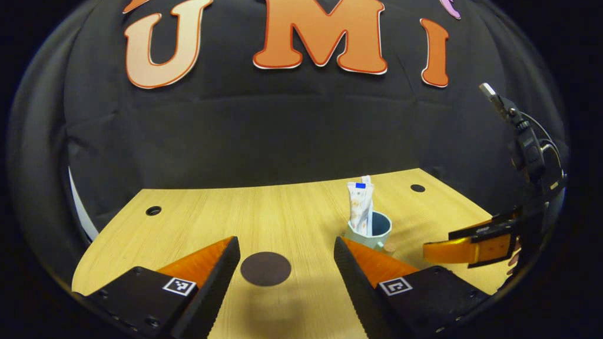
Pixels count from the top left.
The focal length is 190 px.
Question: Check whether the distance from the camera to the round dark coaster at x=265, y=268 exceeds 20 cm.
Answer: Yes

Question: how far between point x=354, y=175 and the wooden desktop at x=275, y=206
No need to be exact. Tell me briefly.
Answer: It comes to 31 cm.

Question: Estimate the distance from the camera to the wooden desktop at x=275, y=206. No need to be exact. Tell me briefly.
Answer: About 53 cm.

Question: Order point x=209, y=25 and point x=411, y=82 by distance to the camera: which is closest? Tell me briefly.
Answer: That would be point x=209, y=25.

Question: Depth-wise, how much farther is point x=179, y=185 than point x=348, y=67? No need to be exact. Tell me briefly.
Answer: About 11 cm.

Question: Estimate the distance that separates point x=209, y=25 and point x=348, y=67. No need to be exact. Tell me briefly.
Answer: 39 cm

